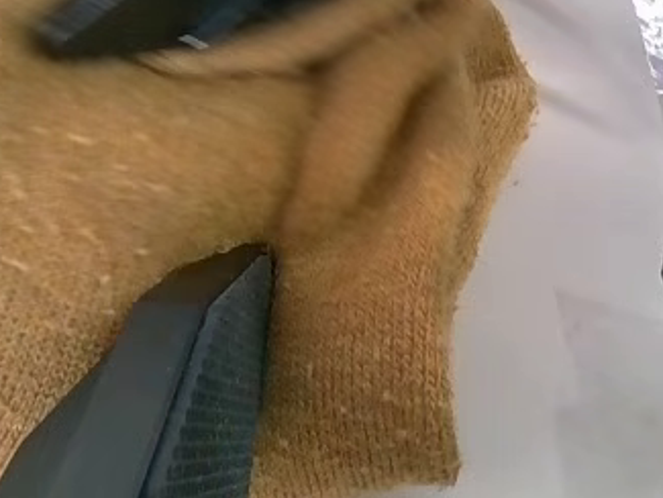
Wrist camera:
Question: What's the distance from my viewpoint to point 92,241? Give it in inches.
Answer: 3.4 inches

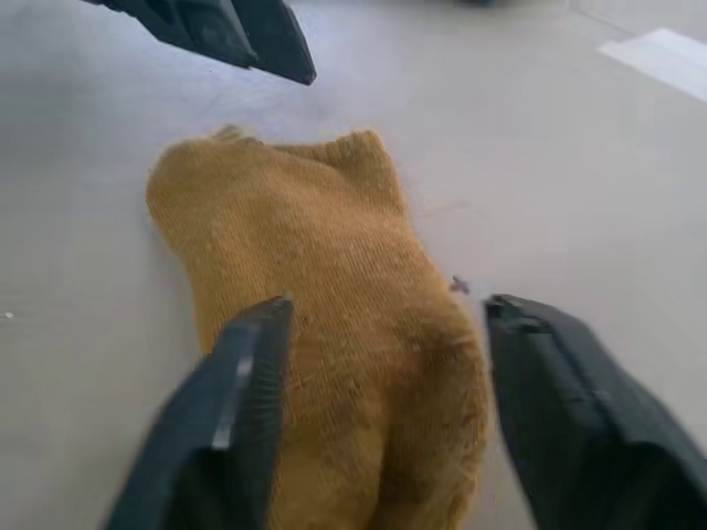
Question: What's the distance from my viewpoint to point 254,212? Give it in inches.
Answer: 5.5 inches

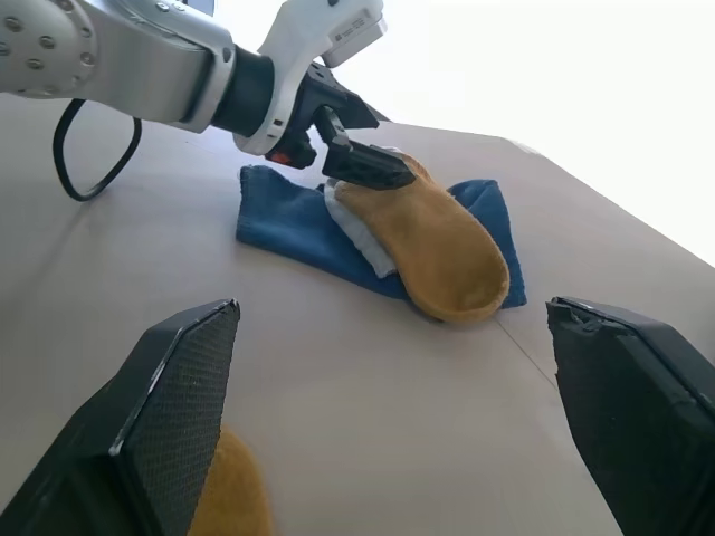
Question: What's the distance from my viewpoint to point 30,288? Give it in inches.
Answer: 9.1 inches

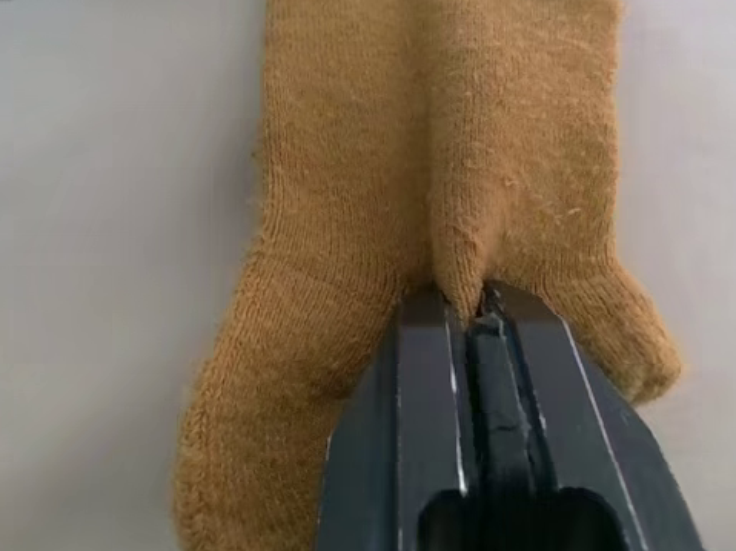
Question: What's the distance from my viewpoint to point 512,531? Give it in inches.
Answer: 2.4 inches

